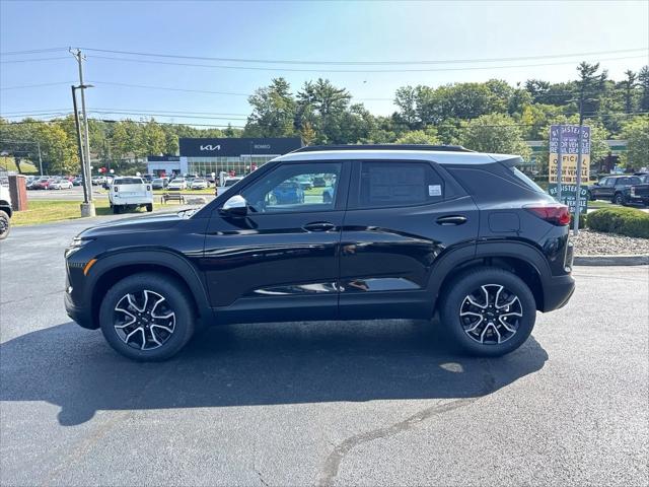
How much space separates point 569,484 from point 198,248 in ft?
10.1

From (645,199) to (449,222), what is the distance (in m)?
23.3

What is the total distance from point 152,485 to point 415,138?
56.7 meters

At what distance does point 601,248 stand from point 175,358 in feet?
28.4

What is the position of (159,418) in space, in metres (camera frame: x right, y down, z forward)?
(-1.19, 1.26, 3.11)

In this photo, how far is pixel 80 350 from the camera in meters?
4.34

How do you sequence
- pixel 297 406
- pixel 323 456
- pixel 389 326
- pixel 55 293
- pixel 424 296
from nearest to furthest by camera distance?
1. pixel 323 456
2. pixel 297 406
3. pixel 424 296
4. pixel 389 326
5. pixel 55 293

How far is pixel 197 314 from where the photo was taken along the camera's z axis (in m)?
3.98

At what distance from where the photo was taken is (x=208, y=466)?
2.58 metres

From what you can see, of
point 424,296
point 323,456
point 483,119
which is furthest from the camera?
point 483,119

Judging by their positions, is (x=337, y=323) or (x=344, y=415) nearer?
(x=344, y=415)

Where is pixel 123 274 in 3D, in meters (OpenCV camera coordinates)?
(-1.85, 0.28, 3.97)

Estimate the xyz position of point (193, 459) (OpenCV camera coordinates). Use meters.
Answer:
(-0.81, 1.32, 2.65)

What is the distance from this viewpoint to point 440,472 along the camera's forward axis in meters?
2.48

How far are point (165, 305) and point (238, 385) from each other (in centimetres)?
101

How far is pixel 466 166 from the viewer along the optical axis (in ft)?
13.0

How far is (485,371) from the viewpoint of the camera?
3754 mm

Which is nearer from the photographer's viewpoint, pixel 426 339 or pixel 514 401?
pixel 514 401

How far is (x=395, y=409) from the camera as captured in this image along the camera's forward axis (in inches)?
125

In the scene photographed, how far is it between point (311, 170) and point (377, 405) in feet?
6.76

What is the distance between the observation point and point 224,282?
3.77 metres

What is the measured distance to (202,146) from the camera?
7712 cm

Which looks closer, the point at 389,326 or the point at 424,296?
the point at 424,296
